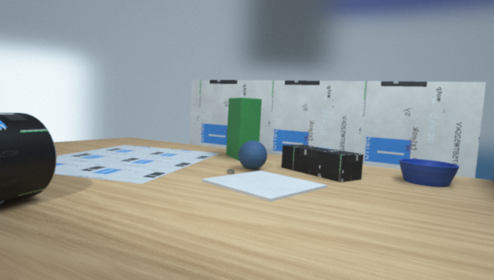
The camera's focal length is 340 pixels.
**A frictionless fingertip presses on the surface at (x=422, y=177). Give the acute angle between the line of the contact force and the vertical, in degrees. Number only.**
70

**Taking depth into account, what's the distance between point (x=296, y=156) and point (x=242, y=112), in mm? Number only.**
126

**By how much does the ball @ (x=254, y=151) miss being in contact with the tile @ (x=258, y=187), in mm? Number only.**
11

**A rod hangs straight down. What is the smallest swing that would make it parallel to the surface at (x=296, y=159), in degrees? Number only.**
0

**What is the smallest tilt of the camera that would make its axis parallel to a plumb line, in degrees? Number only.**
85

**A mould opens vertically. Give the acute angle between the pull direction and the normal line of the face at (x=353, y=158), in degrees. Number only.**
89

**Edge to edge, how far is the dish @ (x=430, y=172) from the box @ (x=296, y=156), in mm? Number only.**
56

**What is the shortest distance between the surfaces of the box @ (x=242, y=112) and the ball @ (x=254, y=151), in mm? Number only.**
56

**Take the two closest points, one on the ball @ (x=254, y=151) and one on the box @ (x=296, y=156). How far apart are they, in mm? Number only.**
33

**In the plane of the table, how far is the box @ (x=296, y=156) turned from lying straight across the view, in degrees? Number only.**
53

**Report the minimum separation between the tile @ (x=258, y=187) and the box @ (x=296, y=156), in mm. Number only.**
43

